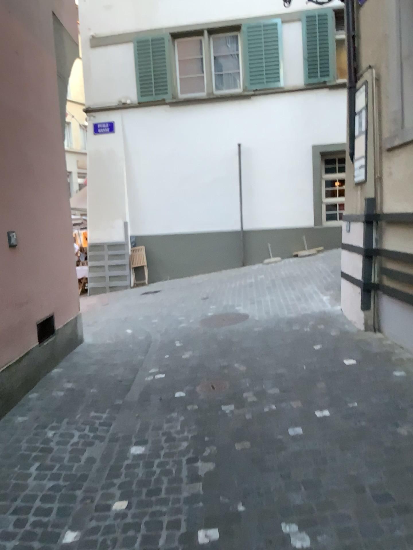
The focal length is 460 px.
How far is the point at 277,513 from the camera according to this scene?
2.26 metres

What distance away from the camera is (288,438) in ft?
9.78

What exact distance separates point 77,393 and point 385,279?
314 cm

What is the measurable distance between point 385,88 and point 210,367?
313 cm

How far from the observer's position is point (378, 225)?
15.5ft

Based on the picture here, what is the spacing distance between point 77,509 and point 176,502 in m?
0.52

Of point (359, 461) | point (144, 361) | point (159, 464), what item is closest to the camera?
point (359, 461)

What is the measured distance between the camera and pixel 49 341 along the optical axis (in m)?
4.50

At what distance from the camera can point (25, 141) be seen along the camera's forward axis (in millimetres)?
4121

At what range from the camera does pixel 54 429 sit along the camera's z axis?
3.30 m

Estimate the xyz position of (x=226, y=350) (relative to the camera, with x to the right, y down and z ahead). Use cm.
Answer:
(22, 87, 493)

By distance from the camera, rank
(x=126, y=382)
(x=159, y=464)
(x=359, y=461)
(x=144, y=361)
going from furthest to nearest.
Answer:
(x=144, y=361), (x=126, y=382), (x=159, y=464), (x=359, y=461)

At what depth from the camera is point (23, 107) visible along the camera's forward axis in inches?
162

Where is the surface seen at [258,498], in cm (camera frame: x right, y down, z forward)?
(27, 119, 239)

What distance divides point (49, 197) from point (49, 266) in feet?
2.48

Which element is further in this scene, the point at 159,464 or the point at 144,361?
the point at 144,361

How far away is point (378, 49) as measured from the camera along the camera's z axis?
172 inches

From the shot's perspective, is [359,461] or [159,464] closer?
[359,461]

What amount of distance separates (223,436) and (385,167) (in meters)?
3.04

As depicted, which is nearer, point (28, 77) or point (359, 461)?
point (359, 461)

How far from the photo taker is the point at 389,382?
144 inches

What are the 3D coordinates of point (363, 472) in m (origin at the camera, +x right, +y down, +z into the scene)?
(0.86, 1.11, 2.52)

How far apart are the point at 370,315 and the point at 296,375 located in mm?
1438
